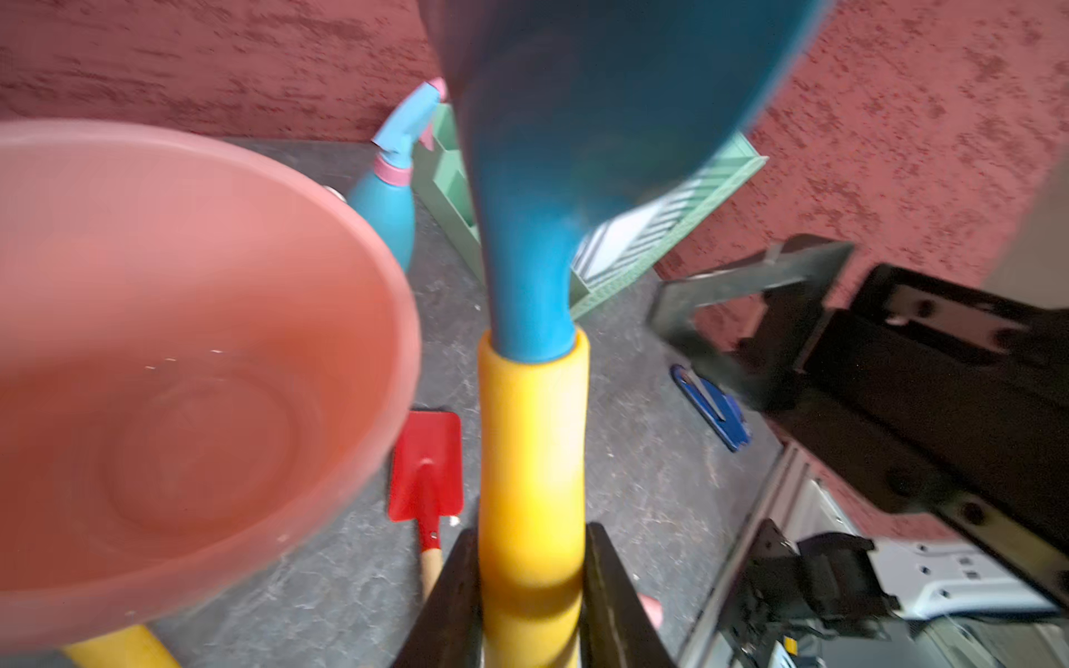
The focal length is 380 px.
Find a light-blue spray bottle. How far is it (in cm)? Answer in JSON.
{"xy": [385, 220], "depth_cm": 34.3}
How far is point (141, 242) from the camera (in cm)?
21.9
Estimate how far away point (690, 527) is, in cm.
48.9
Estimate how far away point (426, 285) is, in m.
0.47
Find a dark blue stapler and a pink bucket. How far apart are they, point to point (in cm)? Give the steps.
Dark blue stapler: pixel (714, 406), depth ≈ 61.6 cm
Pink bucket: pixel (174, 289), depth ≈ 25.0 cm
Gap across the image ≈ 55.8 cm
Depth gap = 61.6 - 25.0 = 36.6 cm
Total distance = √(gap across the image² + depth gap²) = √(55.8² + 36.6²) = 66.7 cm
